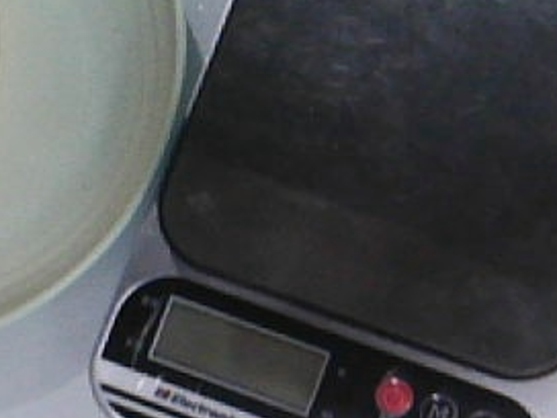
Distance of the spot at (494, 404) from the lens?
12.0 inches.
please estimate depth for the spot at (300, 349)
Maybe 12.4 inches.
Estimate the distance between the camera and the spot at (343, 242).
Maybe 12.0 inches.
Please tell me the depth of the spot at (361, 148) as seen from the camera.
12.1 inches or so.
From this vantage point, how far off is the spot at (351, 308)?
Close to 11.9 inches.
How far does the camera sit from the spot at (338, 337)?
12.4 inches, roughly.
